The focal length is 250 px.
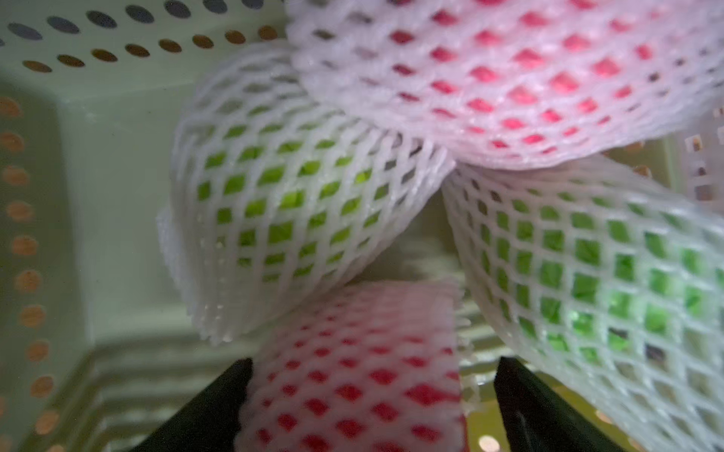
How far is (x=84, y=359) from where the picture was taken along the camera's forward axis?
0.404 feet

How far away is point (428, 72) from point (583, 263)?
2.64 inches

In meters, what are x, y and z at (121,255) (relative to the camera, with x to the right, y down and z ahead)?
(-0.126, 0.013, 0.128)

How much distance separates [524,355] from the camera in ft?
0.307

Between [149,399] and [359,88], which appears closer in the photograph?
[359,88]

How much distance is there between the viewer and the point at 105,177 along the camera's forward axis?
12.8 cm

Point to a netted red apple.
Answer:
(353, 391)

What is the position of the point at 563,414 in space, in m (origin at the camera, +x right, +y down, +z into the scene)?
(0.047, 0.043, 0.062)

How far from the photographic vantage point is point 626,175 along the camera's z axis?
0.263ft

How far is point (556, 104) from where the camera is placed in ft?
0.201

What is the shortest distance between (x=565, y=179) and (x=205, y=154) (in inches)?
4.38

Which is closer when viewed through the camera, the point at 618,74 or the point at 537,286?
the point at 618,74

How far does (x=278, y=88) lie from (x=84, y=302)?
145 mm

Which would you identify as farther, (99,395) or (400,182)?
(99,395)

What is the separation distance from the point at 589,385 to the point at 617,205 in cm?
5.4

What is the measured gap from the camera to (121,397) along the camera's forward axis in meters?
0.127

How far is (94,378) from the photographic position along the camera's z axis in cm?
12.5

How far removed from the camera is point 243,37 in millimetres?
112
